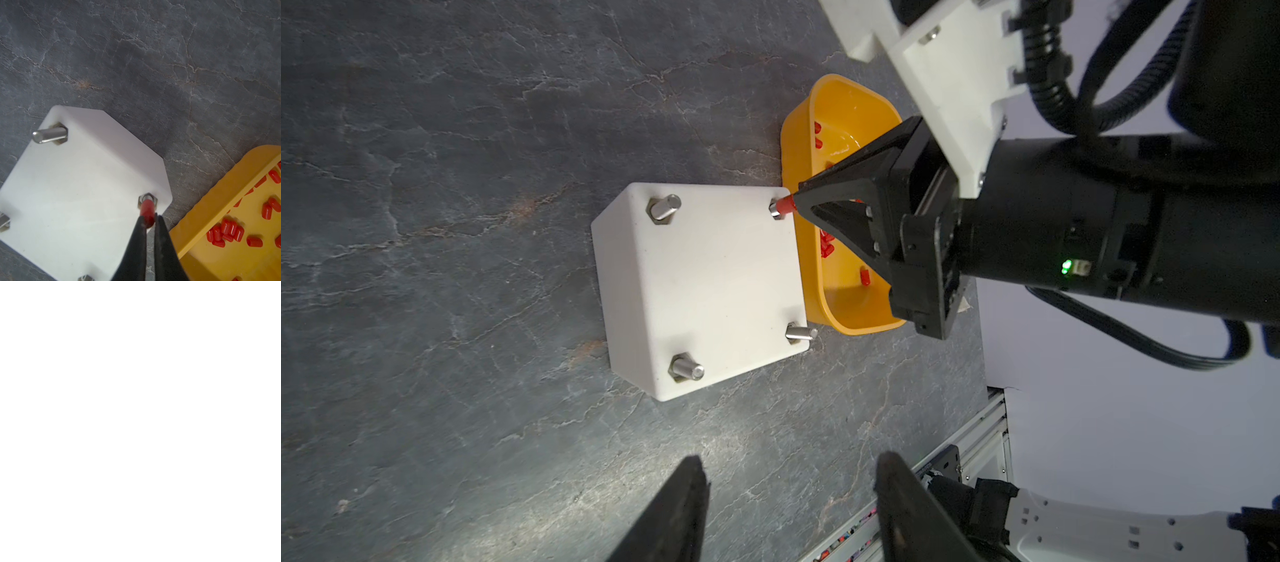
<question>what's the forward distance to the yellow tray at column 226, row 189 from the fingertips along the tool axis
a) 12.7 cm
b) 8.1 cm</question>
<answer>b</answer>
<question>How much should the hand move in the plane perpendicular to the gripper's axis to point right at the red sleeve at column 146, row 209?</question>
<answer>left: 0.2 cm, then up: 0.4 cm</answer>
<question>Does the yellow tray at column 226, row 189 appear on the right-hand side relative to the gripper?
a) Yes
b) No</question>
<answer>a</answer>
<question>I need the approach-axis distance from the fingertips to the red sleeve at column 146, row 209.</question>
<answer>0.8 cm</answer>
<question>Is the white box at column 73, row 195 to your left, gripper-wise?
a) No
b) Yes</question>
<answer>b</answer>
